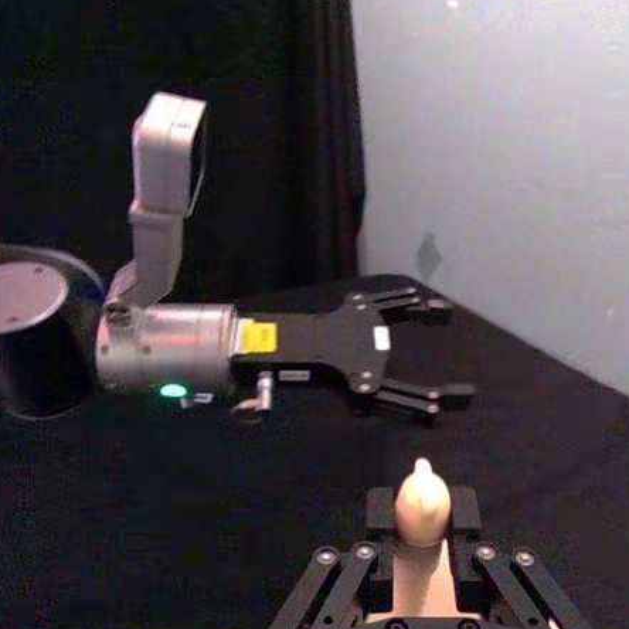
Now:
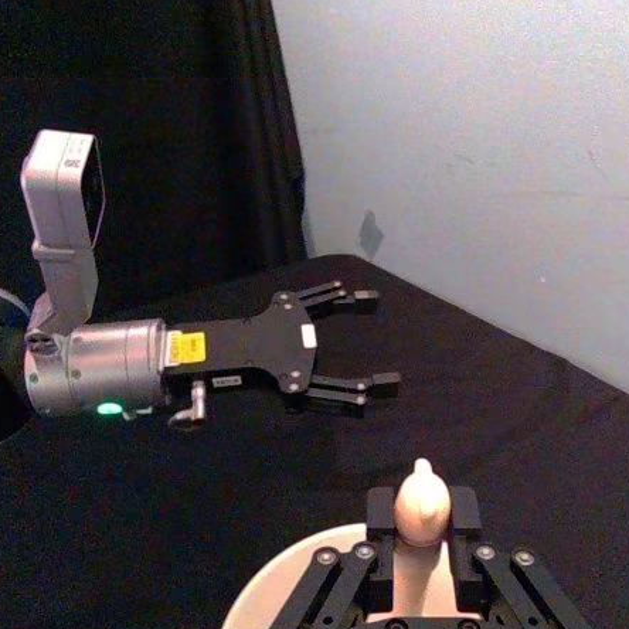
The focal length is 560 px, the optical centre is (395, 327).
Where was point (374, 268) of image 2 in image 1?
[429, 290]
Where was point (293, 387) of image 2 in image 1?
[364, 387]
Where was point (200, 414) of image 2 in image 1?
[265, 405]
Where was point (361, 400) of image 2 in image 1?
[433, 408]
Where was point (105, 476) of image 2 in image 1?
[150, 466]
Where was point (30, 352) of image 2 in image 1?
[105, 322]
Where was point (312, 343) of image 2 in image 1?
[385, 346]
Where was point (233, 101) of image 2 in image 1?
[304, 115]
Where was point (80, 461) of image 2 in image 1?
[126, 448]
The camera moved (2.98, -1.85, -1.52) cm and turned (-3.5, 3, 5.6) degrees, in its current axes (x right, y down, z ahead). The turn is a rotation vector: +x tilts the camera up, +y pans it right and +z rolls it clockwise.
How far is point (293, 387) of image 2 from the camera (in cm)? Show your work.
In image 1: (364, 387)
Lens distortion: small
Corrected for the turn = (364, 387) rotated by (3.5, -3, -5.6) degrees = (339, 357)
Shift in x = 339 − 293 = 46 px
Pixels from centre = 339 − 395 = -56 px
Depth = (focal length × move right − pixels from centre × move ahead) / shift = (560 × 2.98 − (-56) × (-1.52)) / 46 = (1668.8 − 85.12) / 46 = 1583.68 / 46 = 34.4 cm
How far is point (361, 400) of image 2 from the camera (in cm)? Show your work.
In image 1: (433, 408)
Lens distortion: small
Corrected for the turn = (433, 408) rotated by (3.5, -3, -5.6) degrees = (409, 371)
Shift in x = 409 − 361 = 48 px
Pixels from centre = 409 − 395 = 14 px
Depth = (focal length × move right − pixels from centre × move ahead) / shift = (560 × 2.98 − 14 × (-1.52)) / 48 = (1668.8 − (-21.28)) / 48 = 1690.08 / 48 = 35.2 cm
